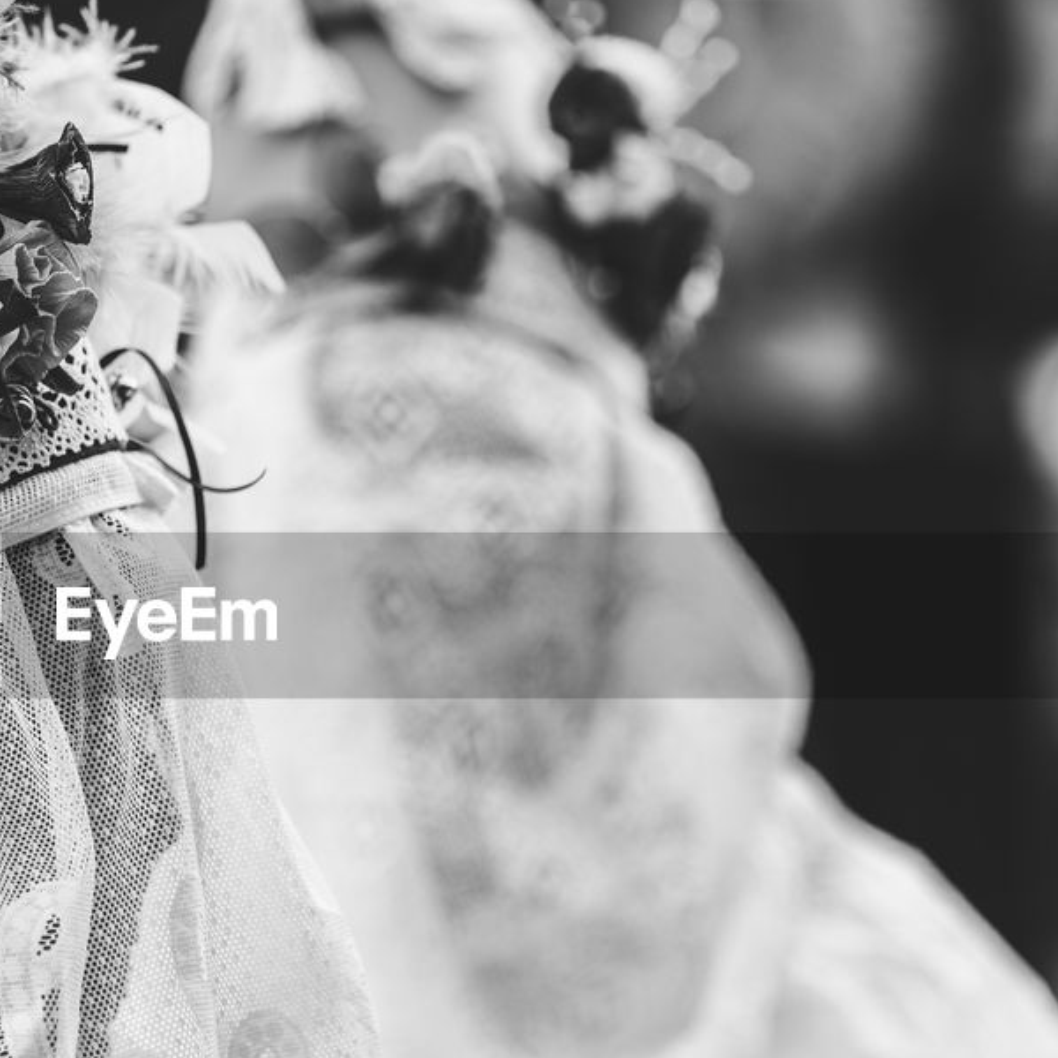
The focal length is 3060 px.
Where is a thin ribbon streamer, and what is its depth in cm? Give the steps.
Position in the image: (189, 455)
Opposite edges: (136, 350), (205, 570)
Apparent size = √((205 - 136)² + (570 - 350)²) = 231 px
Real size ≈ 7.4 cm
Distance = focal length × real size / apparent size = 3060 × 7.4 / 231 = 98.0 cm
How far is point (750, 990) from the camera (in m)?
1.348
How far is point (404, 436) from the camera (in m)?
1.389
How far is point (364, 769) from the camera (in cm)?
135.2
